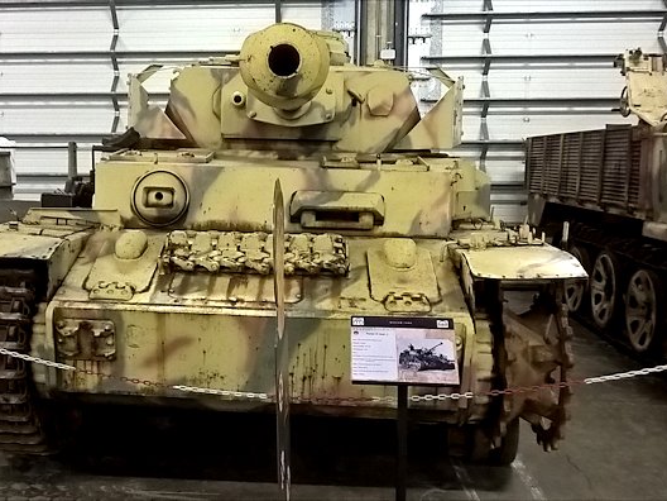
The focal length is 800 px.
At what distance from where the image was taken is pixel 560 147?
34.2ft

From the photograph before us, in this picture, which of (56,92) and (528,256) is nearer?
(528,256)

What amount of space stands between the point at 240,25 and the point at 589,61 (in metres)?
5.48

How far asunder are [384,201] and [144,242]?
56.0 inches

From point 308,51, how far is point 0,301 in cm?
217

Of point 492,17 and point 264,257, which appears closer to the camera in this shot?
point 264,257

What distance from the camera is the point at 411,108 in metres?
5.83

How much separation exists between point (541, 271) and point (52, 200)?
5.88 m

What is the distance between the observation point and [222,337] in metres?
4.18

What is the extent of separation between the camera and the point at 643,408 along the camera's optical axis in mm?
6904

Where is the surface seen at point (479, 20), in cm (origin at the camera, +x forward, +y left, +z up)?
(1261, -227, 358)

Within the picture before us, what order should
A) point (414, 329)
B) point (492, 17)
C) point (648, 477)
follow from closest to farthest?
point (414, 329)
point (648, 477)
point (492, 17)

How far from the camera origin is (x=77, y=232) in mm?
4733

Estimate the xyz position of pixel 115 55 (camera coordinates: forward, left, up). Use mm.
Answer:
(12865, 3523, 3156)

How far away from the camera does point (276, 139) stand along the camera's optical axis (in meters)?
5.59

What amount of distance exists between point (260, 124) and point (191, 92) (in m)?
0.66

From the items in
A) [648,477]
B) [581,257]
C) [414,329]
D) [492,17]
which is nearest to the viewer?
[414,329]

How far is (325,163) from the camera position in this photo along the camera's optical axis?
4923 mm

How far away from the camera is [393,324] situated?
354 centimetres

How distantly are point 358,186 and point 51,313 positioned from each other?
6.21 ft

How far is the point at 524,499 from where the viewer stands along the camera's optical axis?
4861 millimetres

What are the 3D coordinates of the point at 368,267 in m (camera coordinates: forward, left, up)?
(4.49, -0.19, -0.10)
